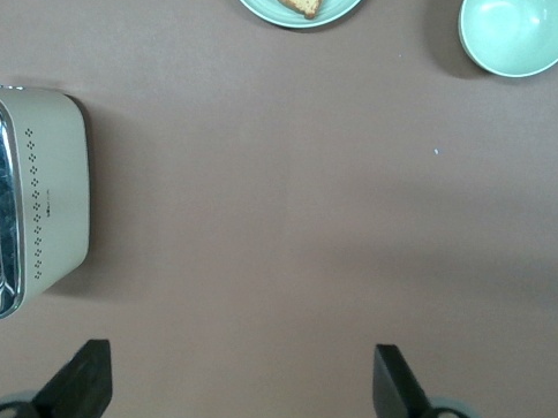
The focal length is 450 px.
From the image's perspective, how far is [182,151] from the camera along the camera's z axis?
0.602 m

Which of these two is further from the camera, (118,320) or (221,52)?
(118,320)

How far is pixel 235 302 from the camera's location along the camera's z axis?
64.5 centimetres

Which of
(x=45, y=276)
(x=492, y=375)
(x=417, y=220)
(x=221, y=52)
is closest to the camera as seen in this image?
(x=45, y=276)

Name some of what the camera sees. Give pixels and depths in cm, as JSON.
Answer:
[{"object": "pale green bowl", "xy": [521, 13], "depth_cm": 53.8}]

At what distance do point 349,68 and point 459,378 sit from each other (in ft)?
1.536

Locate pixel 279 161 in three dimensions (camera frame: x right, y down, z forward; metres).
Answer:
(0.000, -0.063, 0.599)

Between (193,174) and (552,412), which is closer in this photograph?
(193,174)

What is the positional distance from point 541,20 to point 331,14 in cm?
25.1

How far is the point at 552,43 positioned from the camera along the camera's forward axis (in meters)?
0.527

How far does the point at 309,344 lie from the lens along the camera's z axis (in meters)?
0.654

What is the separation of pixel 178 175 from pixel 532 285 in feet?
1.676

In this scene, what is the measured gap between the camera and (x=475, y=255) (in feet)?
2.021

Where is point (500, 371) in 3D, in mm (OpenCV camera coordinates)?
(320, 235, 651)

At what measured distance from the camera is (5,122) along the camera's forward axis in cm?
43.6

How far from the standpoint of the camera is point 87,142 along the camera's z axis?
603mm

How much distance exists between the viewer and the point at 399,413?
0.121 m

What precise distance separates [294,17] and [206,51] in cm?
12.0
